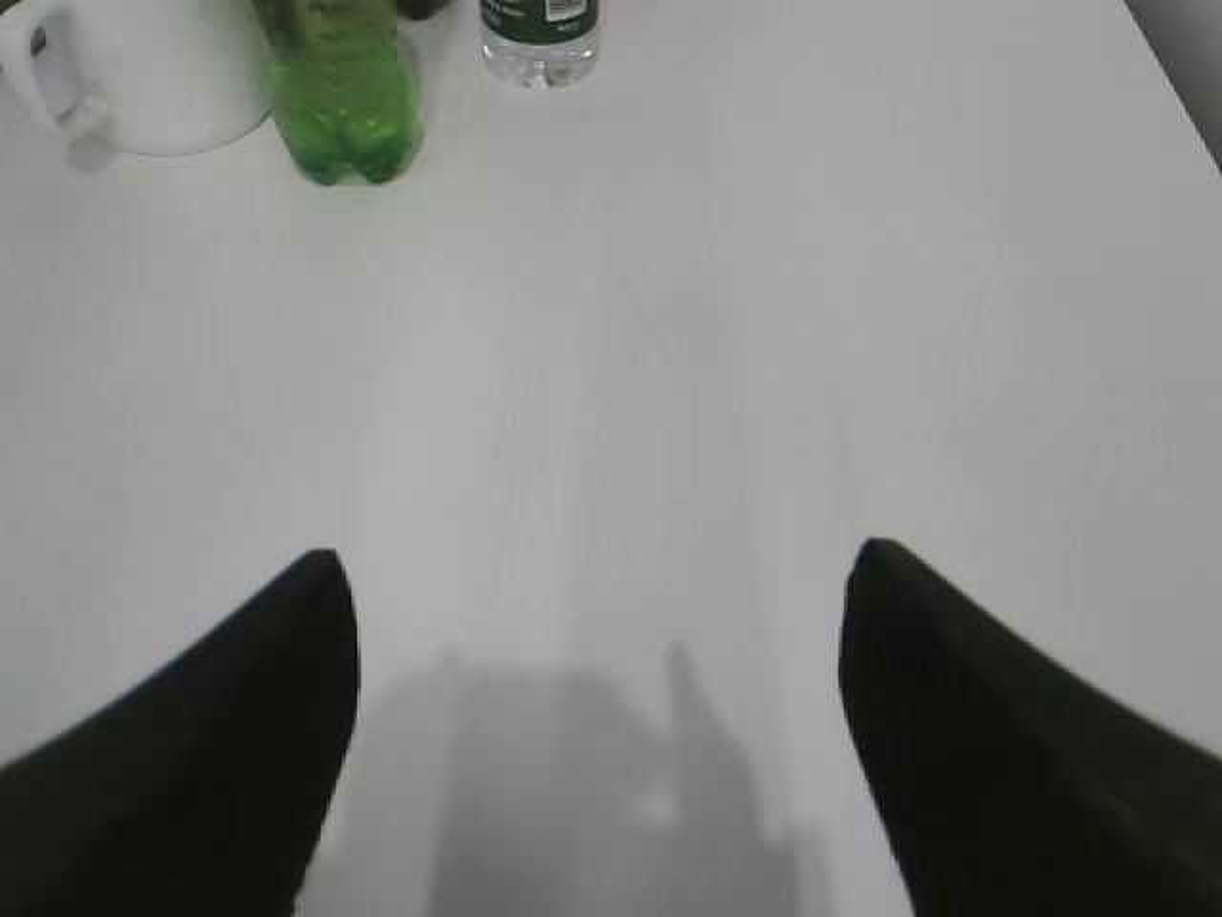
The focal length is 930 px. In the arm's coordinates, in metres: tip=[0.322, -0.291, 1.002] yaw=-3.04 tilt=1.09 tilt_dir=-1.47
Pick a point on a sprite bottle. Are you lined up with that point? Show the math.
Sprite bottle: at (346, 98)
Spot straight below the gripper: (596, 902)
Error right in the image ≈ -0.095 m
Error up in the image ≈ 0.272 m
Image right, in the arm's axes = (cos(yaw), sin(yaw)) = (cos(-3.04), sin(-3.04)) = (-0.995, -0.101)
Image up, in the arm's axes = (-sin(yaw), cos(yaw)) = (0.101, -0.995)
Move = error right × image right + error up × image up = -0.095 × (-0.995, -0.101) + 0.272 × (0.101, -0.995) = (0.122, -0.261) m
Goal = tip + move = (0.322, -0.291) + (0.122, -0.261) = (0.444, -0.552) m
Length of the move = √(0.122² + (-0.261)²) = 0.288 m
Lined up (within 0.02 m)? 0.288 ≥ 0.02, so no
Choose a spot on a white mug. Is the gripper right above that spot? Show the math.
White mug: at (144, 79)
Spot straight below the gripper: (596, 902)
Error right in the image ≈ -0.175 m
Error up in the image ≈ 0.285 m
Image right, in the arm's axes = (cos(yaw), sin(yaw)) = (cos(-3.04), sin(-3.04)) = (-0.995, -0.101)
Image up, in the arm's axes = (-sin(yaw), cos(yaw)) = (0.101, -0.995)
Move = error right × image right + error up × image up = -0.175 × (-0.995, -0.101) + 0.285 × (0.101, -0.995) = (0.203, -0.266) m
Goal = tip + move = (0.322, -0.291) + (0.203, -0.266) = (0.525, -0.557) m
Length of the move = √(0.203² + (-0.266)²) = 0.335 m
Lined up (within 0.02 m)? 0.335 ≥ 0.02, so no
